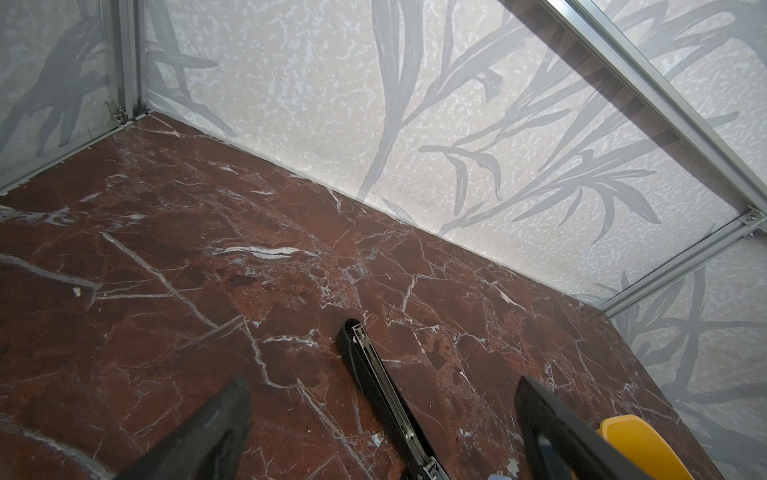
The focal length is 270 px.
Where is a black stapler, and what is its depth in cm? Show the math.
Pixel: (369, 366)
Edge pixels: (375, 412), (402, 397)
Size in the image = √((402 - 375)² + (412 - 397)²) = 31 px
Real size ≈ 3.0 cm
Depth = focal length × real size / size in the image = 270 × 3.0 / 31 = 26.1 cm
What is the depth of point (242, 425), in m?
0.090
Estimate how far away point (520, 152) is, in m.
0.519
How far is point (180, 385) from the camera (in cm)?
21.1
